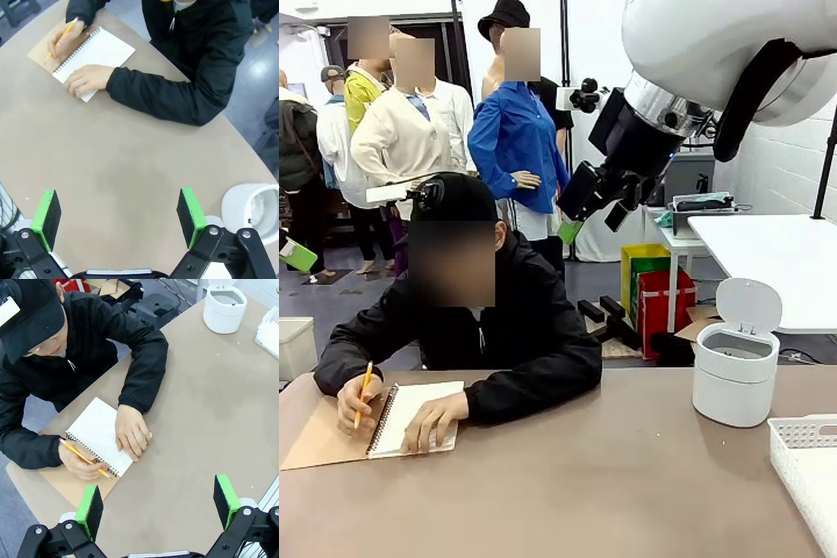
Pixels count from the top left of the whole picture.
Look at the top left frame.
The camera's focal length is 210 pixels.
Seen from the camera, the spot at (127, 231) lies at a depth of 50 centimetres.
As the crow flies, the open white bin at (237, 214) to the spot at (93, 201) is 35 centimetres.
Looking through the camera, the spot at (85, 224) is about 50 centimetres away.
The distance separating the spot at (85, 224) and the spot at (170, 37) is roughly 62 centimetres.
